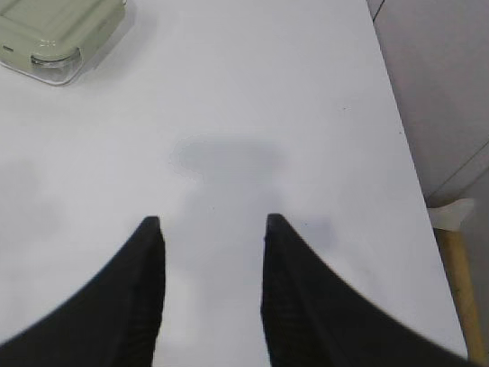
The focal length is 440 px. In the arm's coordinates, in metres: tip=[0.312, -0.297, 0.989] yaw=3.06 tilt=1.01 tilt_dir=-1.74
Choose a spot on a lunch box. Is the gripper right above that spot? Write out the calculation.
Lunch box: pixel (50, 18)
Spot straight below the gripper: (163, 365)
Gap right in the image ~ -0.117 m
Gap up in the image ~ 0.280 m
Image right, in the arm's axes = (cos(yaw), sin(yaw)) = (cos(3.06), sin(3.06)) = (-0.997, 0.082)
Image up, in the arm's axes = (-sin(yaw), cos(yaw)) = (-0.082, -0.997)
Move = gap right * image right + gap up * image up = -0.117 * (-0.997, 0.082) + 0.280 * (-0.082, -0.997) = (0.094, -0.289) m
Goal = tip + move = (0.312, -0.297) + (0.094, -0.289) = (0.406, -0.586) m
Length of the move = sqrt(0.094**2 + (-0.289)**2) = 0.304 m
Lined up (within 0.02 m)? 0.304 >= 0.02, so no
